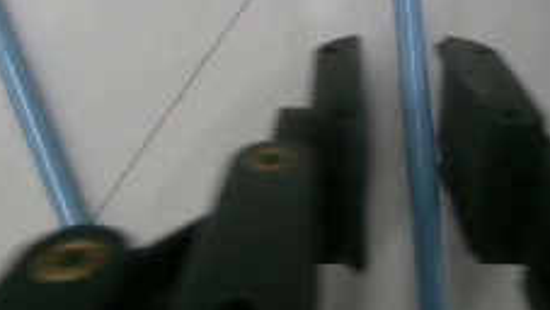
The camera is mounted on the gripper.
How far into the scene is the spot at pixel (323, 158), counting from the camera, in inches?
3.1 in
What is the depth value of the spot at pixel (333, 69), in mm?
90 mm
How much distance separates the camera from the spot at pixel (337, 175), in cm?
7.9 cm
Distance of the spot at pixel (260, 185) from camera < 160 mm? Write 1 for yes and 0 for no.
1
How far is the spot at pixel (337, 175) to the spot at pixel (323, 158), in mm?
3 mm
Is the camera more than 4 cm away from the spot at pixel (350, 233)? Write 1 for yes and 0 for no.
1
